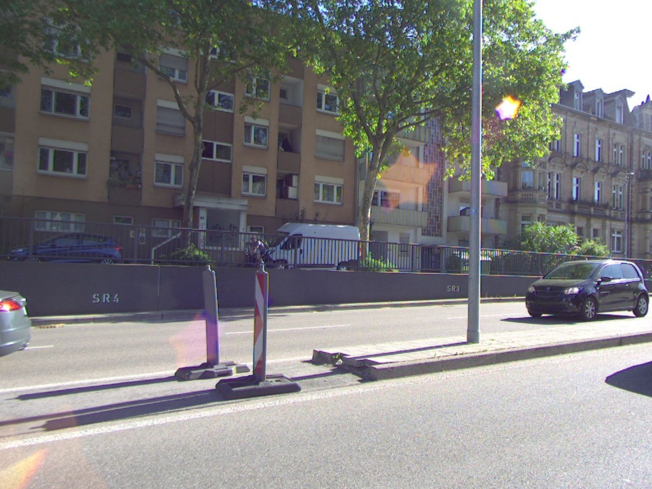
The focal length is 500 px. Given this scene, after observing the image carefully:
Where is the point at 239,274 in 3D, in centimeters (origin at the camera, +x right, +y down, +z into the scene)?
(-249, 83, 1432)

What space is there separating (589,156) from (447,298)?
35791 mm

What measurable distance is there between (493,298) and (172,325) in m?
12.8

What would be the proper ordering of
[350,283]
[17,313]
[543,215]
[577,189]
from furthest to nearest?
[577,189] > [543,215] > [350,283] > [17,313]

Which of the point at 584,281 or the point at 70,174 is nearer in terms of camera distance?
the point at 584,281

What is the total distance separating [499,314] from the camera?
12.9 m

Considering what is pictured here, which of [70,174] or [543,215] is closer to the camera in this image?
[70,174]

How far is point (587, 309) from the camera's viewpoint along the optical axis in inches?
488

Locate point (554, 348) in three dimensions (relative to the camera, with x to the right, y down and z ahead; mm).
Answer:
(3367, 1470, 7328)

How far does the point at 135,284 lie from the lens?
42.3ft

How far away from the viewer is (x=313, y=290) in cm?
1562

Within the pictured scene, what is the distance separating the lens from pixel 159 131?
26318mm

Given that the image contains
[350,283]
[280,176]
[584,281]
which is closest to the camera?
[584,281]

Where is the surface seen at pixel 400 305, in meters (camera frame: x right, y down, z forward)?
(2.40, 1.89, 16.11)

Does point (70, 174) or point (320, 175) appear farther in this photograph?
point (320, 175)

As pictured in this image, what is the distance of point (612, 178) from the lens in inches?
1885

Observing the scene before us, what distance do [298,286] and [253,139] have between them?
704 inches

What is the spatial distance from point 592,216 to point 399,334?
43.9m

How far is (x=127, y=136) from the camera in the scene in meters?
25.5

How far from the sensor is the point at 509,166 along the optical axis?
39.4 m

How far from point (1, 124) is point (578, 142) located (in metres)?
44.0

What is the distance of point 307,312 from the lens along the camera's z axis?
1348 centimetres

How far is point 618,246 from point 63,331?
174 ft
